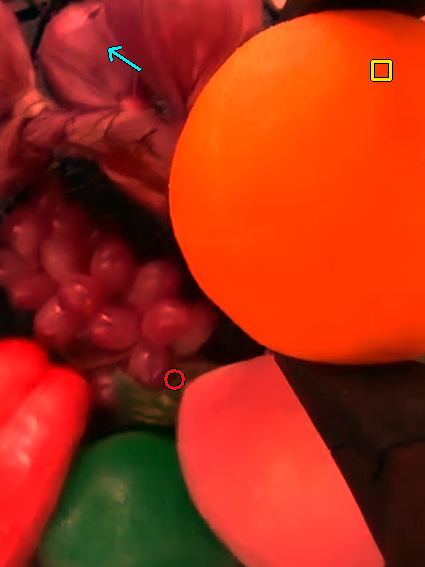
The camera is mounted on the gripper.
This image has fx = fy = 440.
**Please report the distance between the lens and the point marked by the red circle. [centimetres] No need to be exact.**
about 18 cm

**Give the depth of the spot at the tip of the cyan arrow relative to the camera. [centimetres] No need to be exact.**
about 15 cm

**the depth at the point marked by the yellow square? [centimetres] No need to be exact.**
about 7 cm

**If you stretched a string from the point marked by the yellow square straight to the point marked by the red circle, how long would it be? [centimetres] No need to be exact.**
about 14 cm

